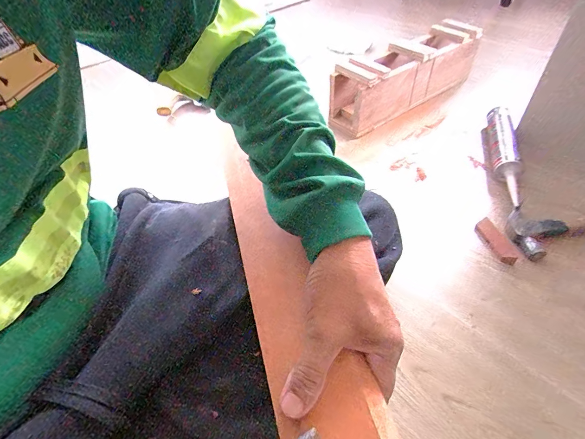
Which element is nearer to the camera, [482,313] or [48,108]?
[48,108]

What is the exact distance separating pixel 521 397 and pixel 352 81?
634 millimetres

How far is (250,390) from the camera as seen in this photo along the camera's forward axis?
11.63 inches

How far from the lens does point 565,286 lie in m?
0.468

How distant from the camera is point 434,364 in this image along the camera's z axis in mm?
408

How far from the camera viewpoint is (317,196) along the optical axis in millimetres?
273

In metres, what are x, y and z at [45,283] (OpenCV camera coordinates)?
(-0.199, 0.052, 0.262)

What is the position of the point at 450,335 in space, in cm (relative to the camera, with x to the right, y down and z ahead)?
(20.9, 15.4, 43.3)

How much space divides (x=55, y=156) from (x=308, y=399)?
271mm

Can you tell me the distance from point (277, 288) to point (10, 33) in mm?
266

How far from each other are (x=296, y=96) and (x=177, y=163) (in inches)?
27.80

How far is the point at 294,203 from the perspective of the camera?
0.297m

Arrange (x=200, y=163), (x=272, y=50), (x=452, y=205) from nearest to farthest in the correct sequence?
(x=272, y=50) < (x=452, y=205) < (x=200, y=163)

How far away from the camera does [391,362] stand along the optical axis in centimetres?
25.8

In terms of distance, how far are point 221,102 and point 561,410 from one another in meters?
0.504

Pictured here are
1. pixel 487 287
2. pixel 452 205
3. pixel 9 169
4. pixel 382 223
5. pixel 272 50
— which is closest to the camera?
pixel 9 169

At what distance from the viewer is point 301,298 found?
0.301m

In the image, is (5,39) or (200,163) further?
(200,163)

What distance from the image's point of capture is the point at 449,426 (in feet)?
1.181

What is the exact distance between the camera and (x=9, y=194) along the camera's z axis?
0.227m

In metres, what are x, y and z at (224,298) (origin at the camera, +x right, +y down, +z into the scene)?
(-0.070, 0.081, 0.336)

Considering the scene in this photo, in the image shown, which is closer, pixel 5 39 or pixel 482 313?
pixel 5 39

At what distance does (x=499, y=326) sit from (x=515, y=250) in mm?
141
